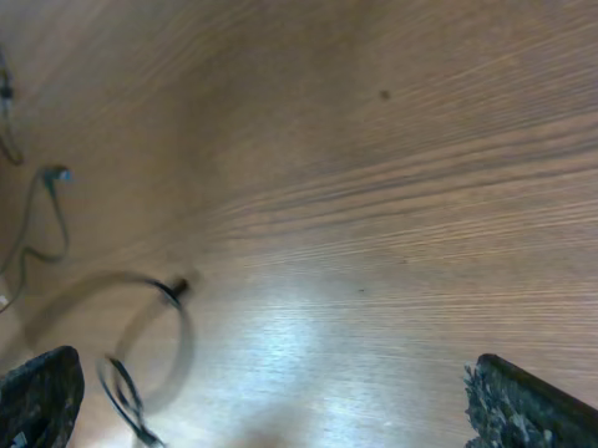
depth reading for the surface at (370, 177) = 28.5cm
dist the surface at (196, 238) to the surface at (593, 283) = 33.0cm
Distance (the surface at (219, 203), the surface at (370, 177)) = 15.8cm
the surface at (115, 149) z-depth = 46.2cm
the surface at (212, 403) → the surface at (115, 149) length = 32.6cm
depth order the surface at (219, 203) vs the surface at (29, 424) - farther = the surface at (219, 203)
